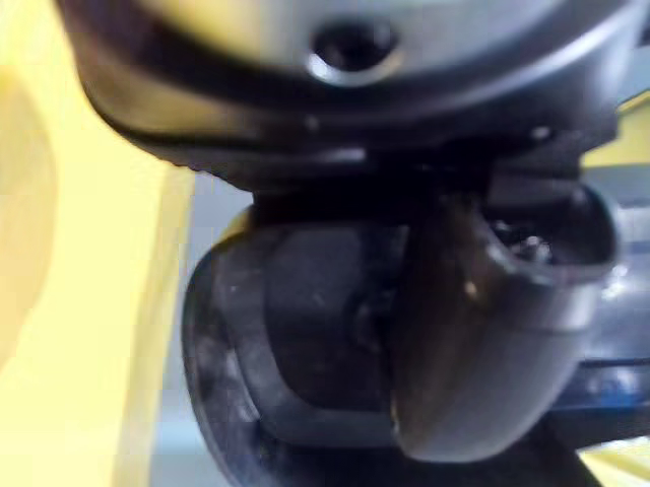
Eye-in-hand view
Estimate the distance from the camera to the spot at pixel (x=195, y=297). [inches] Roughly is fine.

3

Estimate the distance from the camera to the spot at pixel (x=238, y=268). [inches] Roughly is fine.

3

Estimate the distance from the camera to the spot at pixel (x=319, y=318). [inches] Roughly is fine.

4

